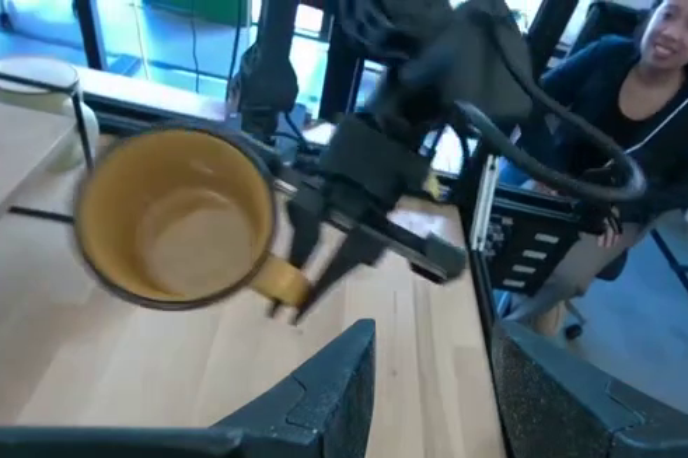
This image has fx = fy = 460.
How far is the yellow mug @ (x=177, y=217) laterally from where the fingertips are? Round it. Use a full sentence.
Measured left/right from the fingertips, the yellow mug @ (x=177, y=217) sits 15 cm to the left.
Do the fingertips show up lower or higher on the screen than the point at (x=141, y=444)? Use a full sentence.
The fingertips are higher in the photo.
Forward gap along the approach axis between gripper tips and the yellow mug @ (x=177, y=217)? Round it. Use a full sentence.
The fingertips would draw even with the yellow mug @ (x=177, y=217) after a forward move of 20 cm.
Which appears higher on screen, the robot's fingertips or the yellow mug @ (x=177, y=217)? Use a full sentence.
The yellow mug @ (x=177, y=217) is higher in the image.
